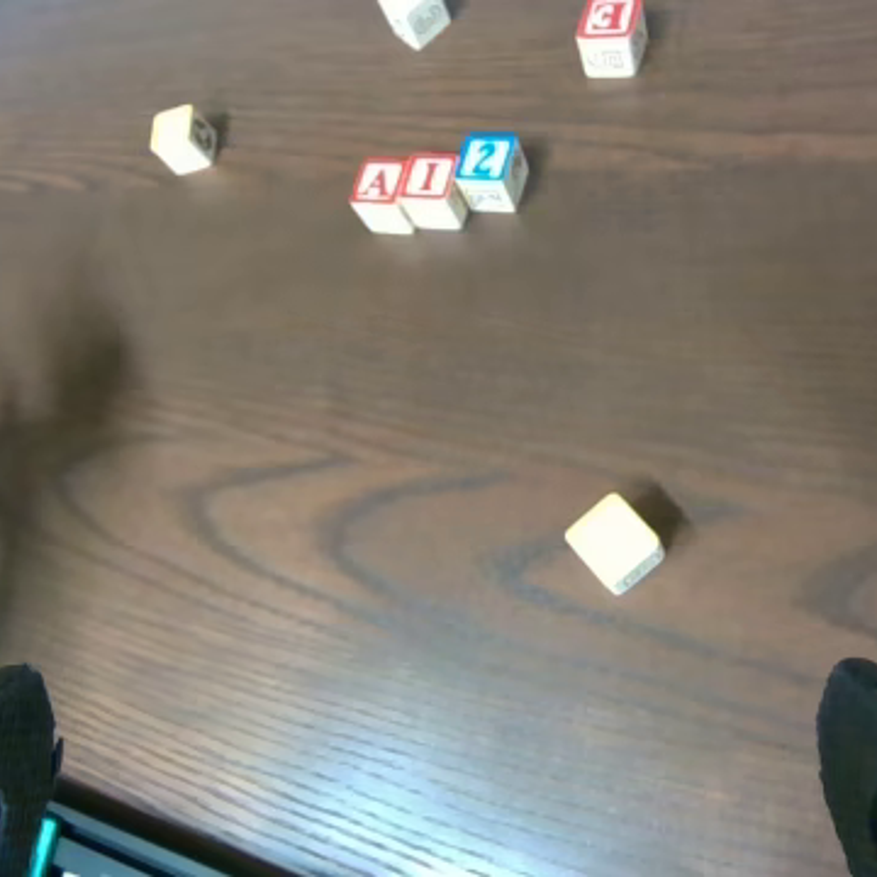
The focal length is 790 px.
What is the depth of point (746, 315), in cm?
37.8
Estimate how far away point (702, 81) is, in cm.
42.8
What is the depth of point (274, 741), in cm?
39.4
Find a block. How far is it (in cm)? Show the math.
Pixel: (617, 546)
Endpoints: (588, 511), (644, 576)
Size in pixels = sqrt((644 - 588)**2 + (576 - 511)**2) = 86 px
Physical size ~ 3.6 cm
Depth = focal length * physical size / size in pixels = 790 * 3.6 / 86 = 33.1 cm
